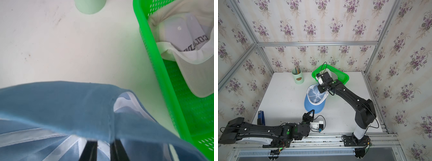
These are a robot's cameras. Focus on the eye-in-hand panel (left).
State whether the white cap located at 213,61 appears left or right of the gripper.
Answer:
Right!
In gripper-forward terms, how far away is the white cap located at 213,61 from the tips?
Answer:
Close to 0.186 metres.
